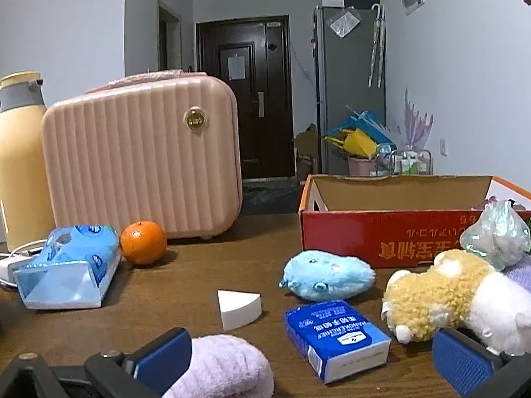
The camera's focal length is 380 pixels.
- Against the blue tissue pack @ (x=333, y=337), is the pink case @ (x=145, y=145) positioned right or left in this shot?
= left
- Does the blue tissue pack measure over 10 cm across? (yes/no)
= no
- Someone wants to drag the pink case @ (x=145, y=145) to the blue plush. Do they drag it right or left in the picture?
= right
- Can you tell whether the pink case @ (x=145, y=145) is farther from the camera or closer to it than the blue tissue pack?
= farther
- Answer up or down. In the frame, which way is the blue plush from the pink case @ (x=145, y=145)?
= down
- Tell me if the pink case @ (x=145, y=145) is up or down from the blue tissue pack in this photo.
= up
